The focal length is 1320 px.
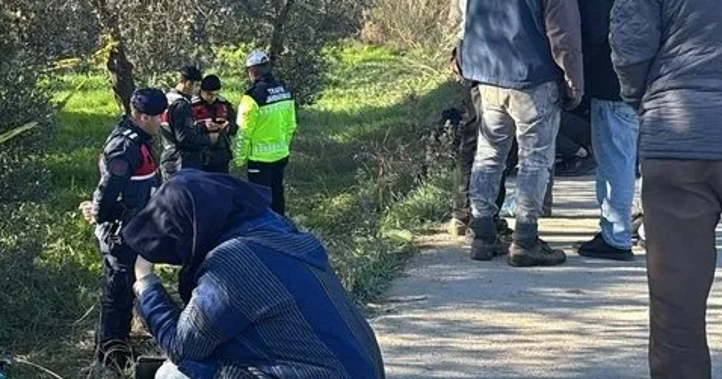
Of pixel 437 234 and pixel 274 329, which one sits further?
pixel 437 234

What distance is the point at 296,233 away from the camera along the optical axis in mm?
3972

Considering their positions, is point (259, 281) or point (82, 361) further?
point (82, 361)

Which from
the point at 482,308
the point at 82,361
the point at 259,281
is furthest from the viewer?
the point at 82,361

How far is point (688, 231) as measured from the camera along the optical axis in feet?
14.2

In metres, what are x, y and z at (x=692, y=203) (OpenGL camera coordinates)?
(1.07, -0.04, -4.35)

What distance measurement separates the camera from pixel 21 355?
815cm

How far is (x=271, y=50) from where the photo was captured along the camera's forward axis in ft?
41.6

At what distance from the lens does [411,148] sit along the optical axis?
12181mm

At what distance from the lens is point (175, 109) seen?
31.9 feet

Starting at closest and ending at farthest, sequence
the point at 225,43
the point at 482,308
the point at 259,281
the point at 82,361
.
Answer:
the point at 259,281 → the point at 482,308 → the point at 82,361 → the point at 225,43

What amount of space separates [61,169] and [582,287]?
7631 millimetres

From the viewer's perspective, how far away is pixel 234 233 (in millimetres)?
3838

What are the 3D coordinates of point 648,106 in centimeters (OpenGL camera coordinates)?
(96, 28, -446)

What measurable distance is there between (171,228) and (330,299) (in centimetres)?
51

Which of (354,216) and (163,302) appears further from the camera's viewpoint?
(354,216)

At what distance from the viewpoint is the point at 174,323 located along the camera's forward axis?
388cm

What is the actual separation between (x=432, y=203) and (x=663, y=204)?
460 centimetres

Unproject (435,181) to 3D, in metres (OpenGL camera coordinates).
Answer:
(0.54, 0.06, -9.68)

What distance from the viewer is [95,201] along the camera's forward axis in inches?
271

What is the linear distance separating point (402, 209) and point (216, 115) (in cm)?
217

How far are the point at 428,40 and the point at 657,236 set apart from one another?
1817 centimetres

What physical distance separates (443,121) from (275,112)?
1.35m
